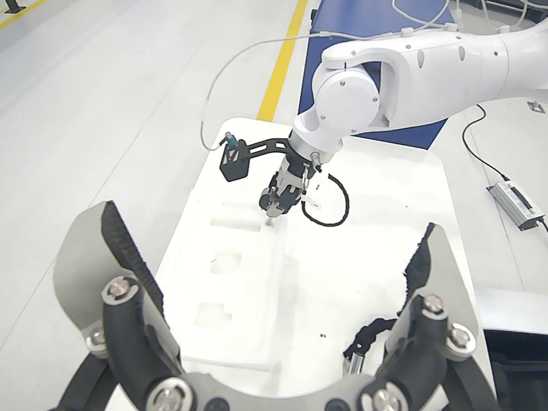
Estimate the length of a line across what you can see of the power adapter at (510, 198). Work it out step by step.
True span ≈ 28.5 cm
Edges: (497, 183), (536, 226)
Span in pixels = √((536 - 497)² + (226 - 183)²) = 58 px
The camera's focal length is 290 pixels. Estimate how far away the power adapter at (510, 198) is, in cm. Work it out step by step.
Distance = focal length · true span / span in pixels = 290 · 28.5 / 58 = 142.5 cm
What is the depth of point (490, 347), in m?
0.78
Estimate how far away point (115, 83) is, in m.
1.83
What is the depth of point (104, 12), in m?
2.44
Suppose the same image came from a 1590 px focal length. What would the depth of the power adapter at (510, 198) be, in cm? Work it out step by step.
Distance = focal length · true span / span in pixels = 1590 · 28.5 / 58 = 781.3 cm
